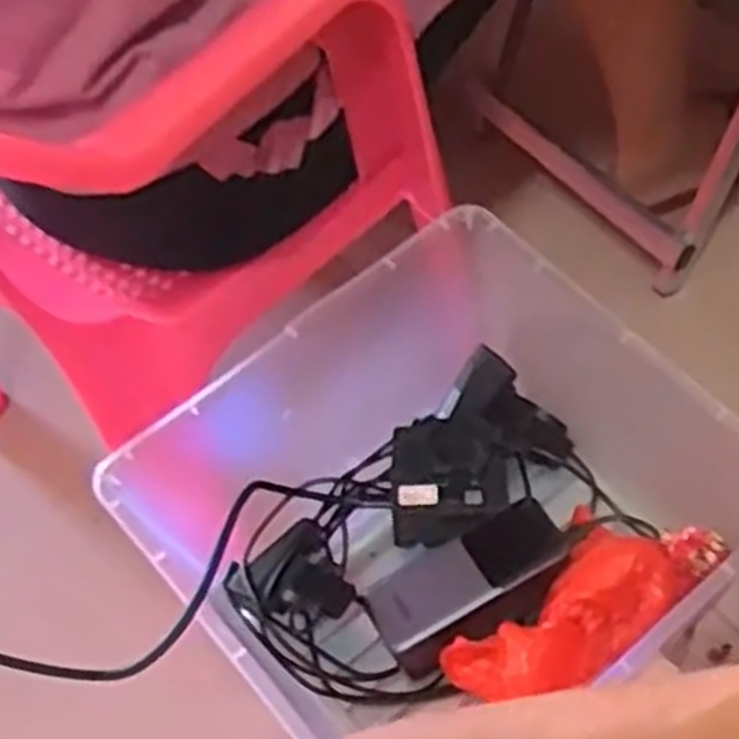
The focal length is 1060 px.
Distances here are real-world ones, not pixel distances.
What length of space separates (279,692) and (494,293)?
0.32 meters

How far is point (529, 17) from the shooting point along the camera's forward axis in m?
1.20

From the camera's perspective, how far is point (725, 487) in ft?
1.96

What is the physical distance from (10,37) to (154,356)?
227 mm

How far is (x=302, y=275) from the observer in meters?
0.81

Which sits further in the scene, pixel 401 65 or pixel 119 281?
pixel 119 281

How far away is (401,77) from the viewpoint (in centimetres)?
72.0

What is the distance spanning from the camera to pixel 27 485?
3.676 feet

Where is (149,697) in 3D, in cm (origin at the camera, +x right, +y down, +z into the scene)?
(-24.3, 36.7, 118.2)

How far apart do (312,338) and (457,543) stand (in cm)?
16.1

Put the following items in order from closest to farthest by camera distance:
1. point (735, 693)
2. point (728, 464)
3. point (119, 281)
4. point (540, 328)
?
point (735, 693)
point (728, 464)
point (540, 328)
point (119, 281)

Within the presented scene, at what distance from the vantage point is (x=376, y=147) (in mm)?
779

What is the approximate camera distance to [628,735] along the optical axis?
298mm

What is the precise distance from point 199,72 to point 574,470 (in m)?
0.36

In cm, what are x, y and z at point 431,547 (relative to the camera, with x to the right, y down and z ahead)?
(4.1, 11.7, 68.8)

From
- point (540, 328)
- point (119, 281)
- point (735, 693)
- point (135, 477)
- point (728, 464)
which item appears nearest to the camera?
point (735, 693)

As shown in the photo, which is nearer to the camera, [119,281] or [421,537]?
[421,537]

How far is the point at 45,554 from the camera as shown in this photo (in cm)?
110.8

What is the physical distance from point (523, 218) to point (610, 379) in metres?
0.59

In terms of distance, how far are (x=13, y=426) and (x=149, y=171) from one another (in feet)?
1.91

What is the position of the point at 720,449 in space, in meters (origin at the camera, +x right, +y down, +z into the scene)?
(0.202, 0.045, 0.591)

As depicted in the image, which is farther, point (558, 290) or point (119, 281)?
point (119, 281)

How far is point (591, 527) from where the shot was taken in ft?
2.25
